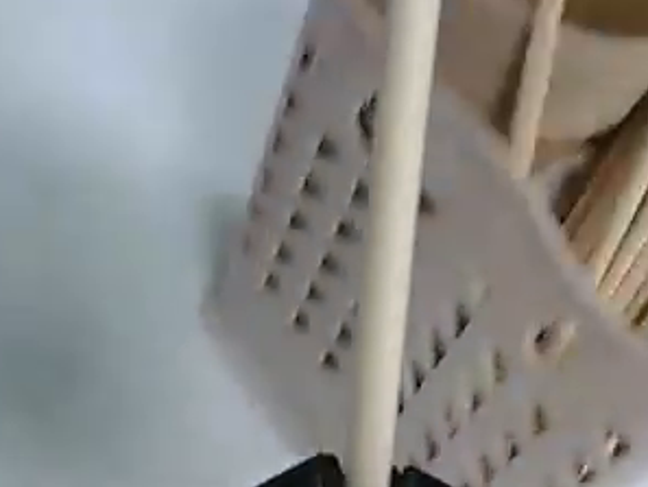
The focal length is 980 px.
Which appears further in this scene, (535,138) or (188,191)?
(188,191)

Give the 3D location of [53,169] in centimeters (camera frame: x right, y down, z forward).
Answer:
(-9.7, -2.6, 37.0)

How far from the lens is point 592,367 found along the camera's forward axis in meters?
0.217

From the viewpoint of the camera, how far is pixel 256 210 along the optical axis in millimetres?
307

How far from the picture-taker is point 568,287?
8.39 inches

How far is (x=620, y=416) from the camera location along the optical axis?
0.219 m

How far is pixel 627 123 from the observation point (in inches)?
10.02

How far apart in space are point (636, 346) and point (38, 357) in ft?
0.651

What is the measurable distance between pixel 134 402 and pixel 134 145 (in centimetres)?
10.9

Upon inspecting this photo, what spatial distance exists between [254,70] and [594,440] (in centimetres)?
24.9

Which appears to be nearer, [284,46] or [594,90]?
[594,90]

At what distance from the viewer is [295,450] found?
0.331m

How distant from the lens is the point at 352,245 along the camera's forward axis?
274 millimetres

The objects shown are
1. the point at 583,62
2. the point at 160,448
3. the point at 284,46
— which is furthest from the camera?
the point at 284,46

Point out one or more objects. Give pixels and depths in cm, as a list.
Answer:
- basket (452, 335): 25.4 cm

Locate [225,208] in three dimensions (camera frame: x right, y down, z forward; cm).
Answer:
(-3.7, -1.3, 38.2)

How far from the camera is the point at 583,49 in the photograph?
20.9 cm

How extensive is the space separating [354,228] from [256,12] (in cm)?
20.5
